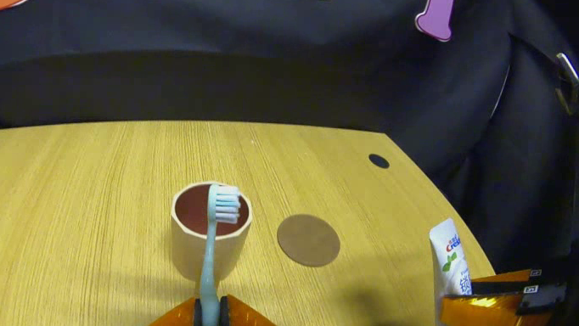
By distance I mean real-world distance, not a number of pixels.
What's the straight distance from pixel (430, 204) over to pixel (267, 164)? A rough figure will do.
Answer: approx. 0.40 meters
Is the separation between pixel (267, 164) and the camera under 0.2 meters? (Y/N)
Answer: N
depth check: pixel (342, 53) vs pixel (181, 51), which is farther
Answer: pixel (342, 53)
